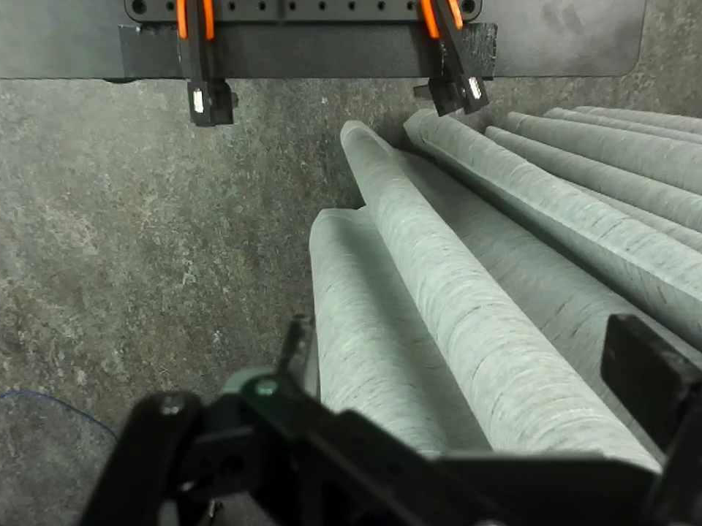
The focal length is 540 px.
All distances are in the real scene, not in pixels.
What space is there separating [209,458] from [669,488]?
0.082 metres

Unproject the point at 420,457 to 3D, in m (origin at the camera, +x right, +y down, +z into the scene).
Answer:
(0.011, 0.032, 0.088)

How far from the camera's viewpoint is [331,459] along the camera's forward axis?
0.087 metres

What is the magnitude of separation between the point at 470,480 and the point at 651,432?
7.1cm

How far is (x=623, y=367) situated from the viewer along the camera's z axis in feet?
0.485

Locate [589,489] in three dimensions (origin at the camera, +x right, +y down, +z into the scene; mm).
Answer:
(39, 37, 88)

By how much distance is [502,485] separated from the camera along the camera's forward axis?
0.089 m

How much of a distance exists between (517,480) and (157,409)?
0.225ft

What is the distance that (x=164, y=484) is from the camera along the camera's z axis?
0.088m

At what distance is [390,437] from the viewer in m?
0.092

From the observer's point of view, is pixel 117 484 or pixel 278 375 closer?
pixel 117 484

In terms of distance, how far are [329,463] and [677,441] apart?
59 mm

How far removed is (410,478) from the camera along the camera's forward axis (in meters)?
0.082

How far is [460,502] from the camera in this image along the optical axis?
74 millimetres

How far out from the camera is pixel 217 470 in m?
0.113

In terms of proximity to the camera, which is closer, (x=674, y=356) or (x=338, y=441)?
(x=338, y=441)

